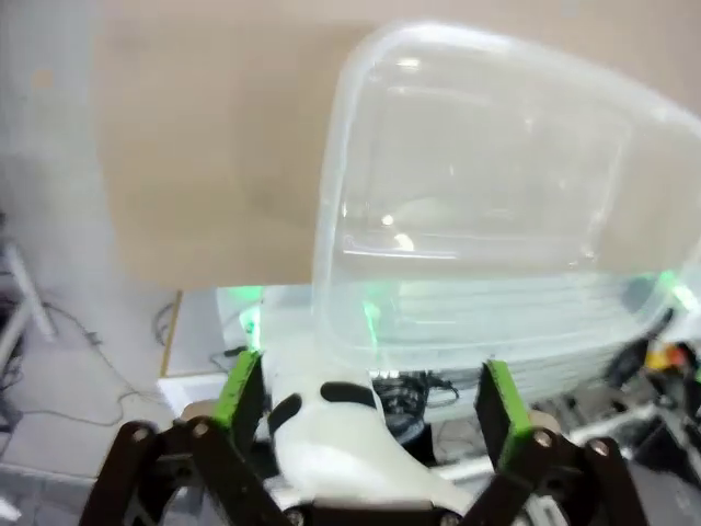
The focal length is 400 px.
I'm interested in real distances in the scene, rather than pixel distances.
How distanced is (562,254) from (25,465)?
2.774 meters

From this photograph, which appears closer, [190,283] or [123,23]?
[123,23]

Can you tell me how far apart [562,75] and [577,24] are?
52 millimetres

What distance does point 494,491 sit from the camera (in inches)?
2.97

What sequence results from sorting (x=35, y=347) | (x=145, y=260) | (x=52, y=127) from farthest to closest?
(x=35, y=347), (x=52, y=127), (x=145, y=260)

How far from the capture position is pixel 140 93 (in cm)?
21.9

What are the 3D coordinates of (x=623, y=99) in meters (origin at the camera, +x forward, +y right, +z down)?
(0.298, 0.280, -0.171)

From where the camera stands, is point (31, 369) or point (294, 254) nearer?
point (294, 254)

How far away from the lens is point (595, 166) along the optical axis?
33.7cm

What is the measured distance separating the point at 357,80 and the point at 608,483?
10.43 inches

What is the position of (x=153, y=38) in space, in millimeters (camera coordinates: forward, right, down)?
(201, -118, -146)

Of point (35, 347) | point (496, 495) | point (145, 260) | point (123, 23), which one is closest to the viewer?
point (496, 495)

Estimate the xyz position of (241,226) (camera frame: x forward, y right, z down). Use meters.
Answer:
(0.298, -0.077, -0.035)

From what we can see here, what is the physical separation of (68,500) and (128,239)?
98.85 inches

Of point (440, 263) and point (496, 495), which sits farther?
point (440, 263)

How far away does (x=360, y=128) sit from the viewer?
27.6 centimetres

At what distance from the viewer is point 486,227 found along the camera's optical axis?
0.352 m

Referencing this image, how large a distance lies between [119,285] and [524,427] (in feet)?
4.382

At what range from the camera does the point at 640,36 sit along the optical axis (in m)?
0.269

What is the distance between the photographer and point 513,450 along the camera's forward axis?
0.092 metres

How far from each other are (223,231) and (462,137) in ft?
0.667

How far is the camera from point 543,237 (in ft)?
1.230

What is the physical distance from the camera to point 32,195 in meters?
0.929
